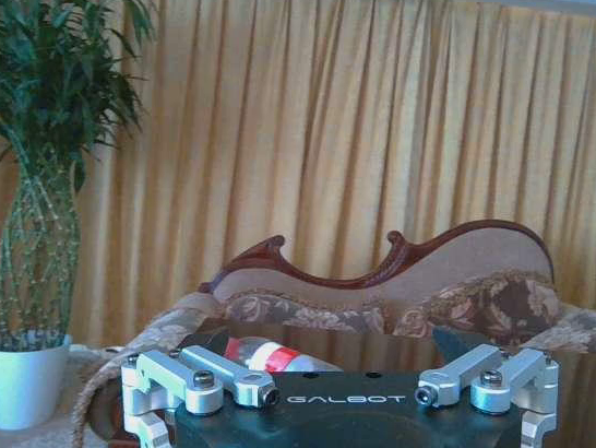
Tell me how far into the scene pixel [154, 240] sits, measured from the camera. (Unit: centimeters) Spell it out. two hundred fifty-six centimetres
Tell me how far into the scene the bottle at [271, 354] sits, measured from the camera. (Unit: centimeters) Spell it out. fifty-four centimetres
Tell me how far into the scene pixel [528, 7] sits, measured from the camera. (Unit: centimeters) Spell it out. two hundred fifty-six centimetres
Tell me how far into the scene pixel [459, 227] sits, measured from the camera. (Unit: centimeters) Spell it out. two hundred seven centimetres
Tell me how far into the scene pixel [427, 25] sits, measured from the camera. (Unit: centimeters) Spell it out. two hundred fifty-four centimetres
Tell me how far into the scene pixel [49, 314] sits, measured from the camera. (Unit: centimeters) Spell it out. one hundred ninety-four centimetres
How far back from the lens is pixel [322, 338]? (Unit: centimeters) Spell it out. eighty-one centimetres
